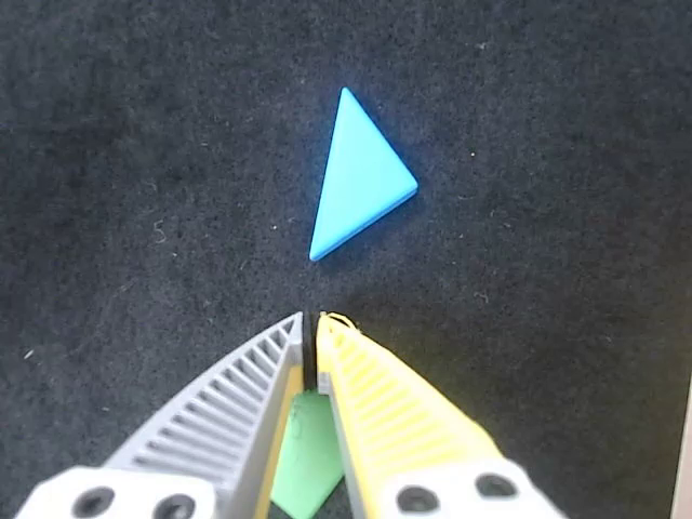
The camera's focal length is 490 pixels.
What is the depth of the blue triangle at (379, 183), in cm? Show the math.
Actual size: about 2.4 cm
Endpoints: (325, 173), (416, 191)
Apparent size = sqrt((416 - 325)^2 + (191 - 173)^2) = 93 px
Depth = focal length * actual size / apparent size = 490 * 2.4 / 93 = 12.6 cm
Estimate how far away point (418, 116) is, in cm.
13.5
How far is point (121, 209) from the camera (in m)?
0.140
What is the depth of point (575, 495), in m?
0.125
